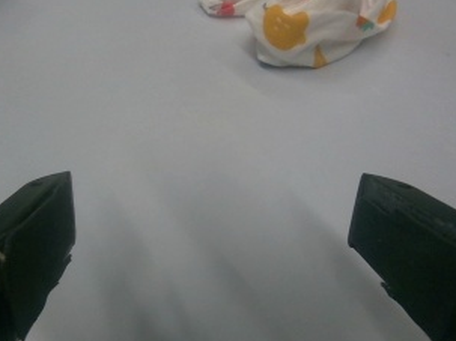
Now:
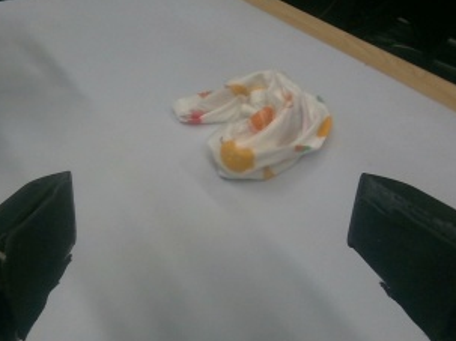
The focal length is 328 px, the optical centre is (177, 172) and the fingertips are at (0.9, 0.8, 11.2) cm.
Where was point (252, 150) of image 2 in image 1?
[305, 13]
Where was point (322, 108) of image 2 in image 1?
out of view
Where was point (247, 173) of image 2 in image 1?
[296, 52]
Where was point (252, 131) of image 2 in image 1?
out of view
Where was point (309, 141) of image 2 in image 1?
[371, 21]
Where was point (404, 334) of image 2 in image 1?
out of view
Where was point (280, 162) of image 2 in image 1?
[336, 44]
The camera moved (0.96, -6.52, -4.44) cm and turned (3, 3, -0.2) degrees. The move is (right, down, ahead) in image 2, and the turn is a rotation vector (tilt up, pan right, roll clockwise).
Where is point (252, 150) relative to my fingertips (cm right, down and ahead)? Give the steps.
Same point in image 1: (305, 13)
Lens distortion: small
With the camera's turn undone = (305, 13) rotated by (-3, -3, 0.2) degrees = (283, 37)
Shift in y = 37 - 150 = -113 px
Pixels from centre = 37 - 172 = -135 px
Depth = (focal length * move down - pixels from centre * move ahead) / shift = (328 * (-6.52) - (-135) * (-4.44)) / (-113) = (-2138.56 - 599.4) / (-113) = -2737.96 / (-113) = 24.2 cm
Right of the camera = (x - centre x) * depth / focal length = (252 - 177) * 24.2 / 328 = 5.5 cm
Down from the camera = (y - centre y) * depth / focal length = (150 - 172) * 24.2 / 328 = -1.6 cm
Offset = (right, down, depth) - fingertips = (5.5, -1.6, 24.2) - (0.9, 0.8, 11.2) = (4.6, -2.4, 13.0) cm
Would the fingertips close on that exact spot? no
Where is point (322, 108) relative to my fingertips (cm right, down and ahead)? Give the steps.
Same point in image 1: out of view, so can't triangulate
Depth by eye ≈ 31.5 cm
Right of the camera = (x - centre x) * depth / focal length = (322 - 177) * 31.5 / 328 = 13.9 cm
Down from the camera = (y - centre y) * depth / focal length = (108 - 172) * 31.5 / 328 = -6.1 cm
Offset = (right, down, depth) - fingertips = (13.9, -6.1, 31.5) - (0.9, 0.8, 11.2) = (13.0, -6.9, 20.3) cm
Would the fingertips close on that exact spot? no
